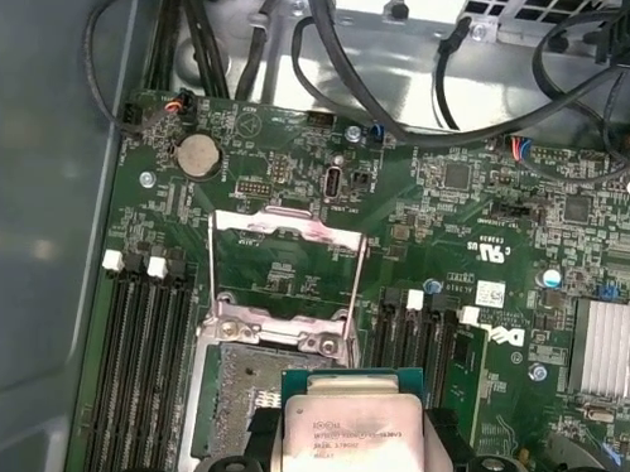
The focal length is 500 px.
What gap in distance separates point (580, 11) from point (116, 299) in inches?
10.09

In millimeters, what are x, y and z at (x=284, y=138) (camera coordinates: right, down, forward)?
(-14, -47, 241)

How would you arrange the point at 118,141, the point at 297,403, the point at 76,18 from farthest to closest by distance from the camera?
the point at 118,141
the point at 76,18
the point at 297,403

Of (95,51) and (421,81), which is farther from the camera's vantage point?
(421,81)

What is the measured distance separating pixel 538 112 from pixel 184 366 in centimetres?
19.9

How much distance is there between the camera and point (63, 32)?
0.615 ft

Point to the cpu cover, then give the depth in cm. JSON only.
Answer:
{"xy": [291, 224], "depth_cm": 23.6}

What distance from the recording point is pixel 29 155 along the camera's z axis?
0.586 feet

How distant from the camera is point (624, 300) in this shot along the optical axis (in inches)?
9.04

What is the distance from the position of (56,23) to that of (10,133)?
0.046 metres

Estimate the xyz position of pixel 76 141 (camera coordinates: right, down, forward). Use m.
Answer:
(-0.099, -0.039, 0.209)

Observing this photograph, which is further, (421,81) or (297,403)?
(421,81)

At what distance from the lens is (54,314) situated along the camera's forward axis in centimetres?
21.3

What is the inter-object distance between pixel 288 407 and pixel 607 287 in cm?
16.0

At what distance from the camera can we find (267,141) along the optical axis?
24.1cm

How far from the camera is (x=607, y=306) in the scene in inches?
8.60

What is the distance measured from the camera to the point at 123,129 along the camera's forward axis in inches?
9.11

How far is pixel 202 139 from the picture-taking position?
23.6cm
